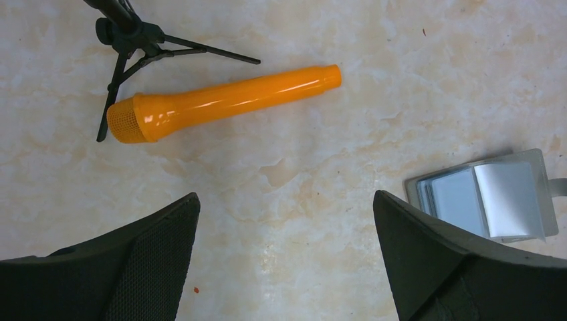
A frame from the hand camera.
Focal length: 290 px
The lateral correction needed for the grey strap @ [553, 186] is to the right.
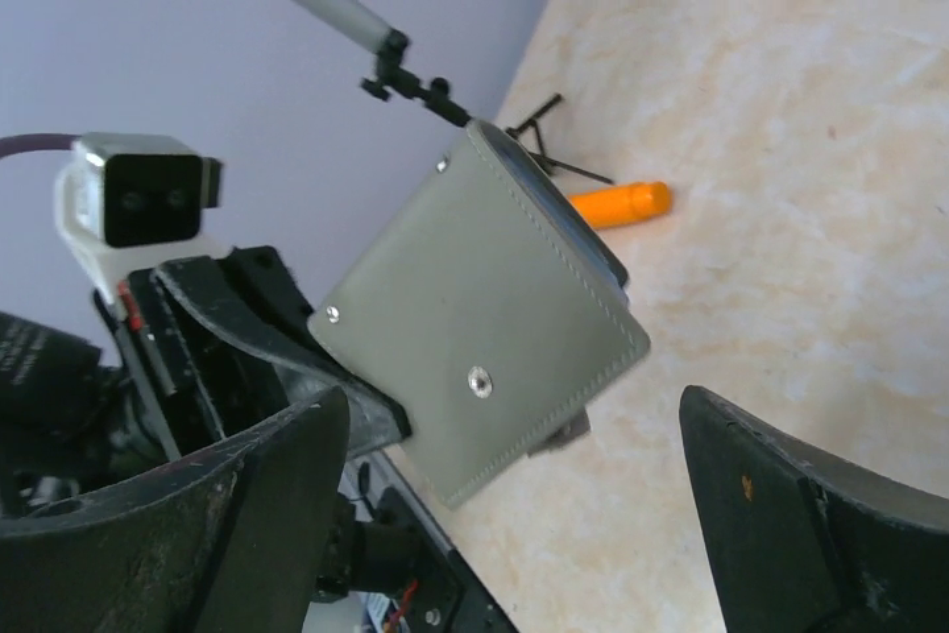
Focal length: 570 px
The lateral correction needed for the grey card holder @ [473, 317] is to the left.
